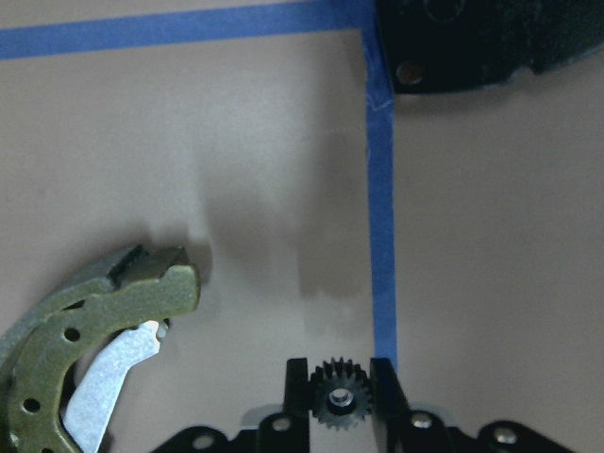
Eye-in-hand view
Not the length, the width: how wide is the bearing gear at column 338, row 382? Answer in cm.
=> 1.9 cm
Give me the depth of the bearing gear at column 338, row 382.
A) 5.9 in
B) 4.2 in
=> A)
